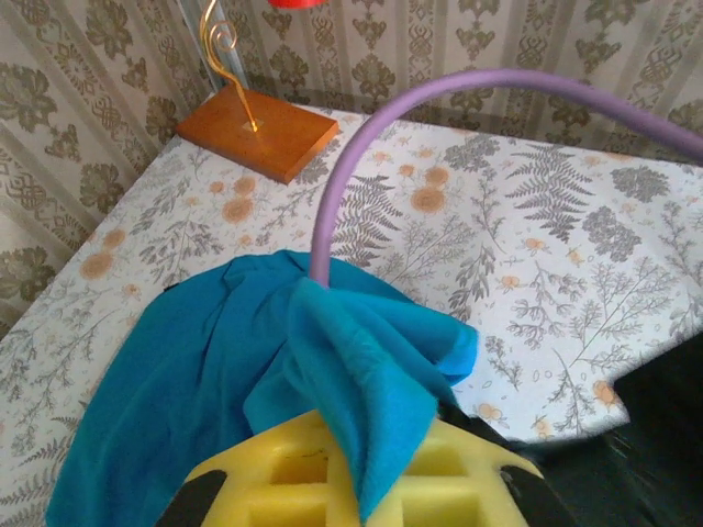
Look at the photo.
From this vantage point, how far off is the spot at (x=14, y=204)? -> Approximately 465 mm.
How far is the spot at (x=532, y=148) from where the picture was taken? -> Approximately 547 mm.
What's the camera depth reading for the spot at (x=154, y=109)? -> Approximately 610 mm.
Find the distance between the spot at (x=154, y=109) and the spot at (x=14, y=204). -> Approximately 230 mm.
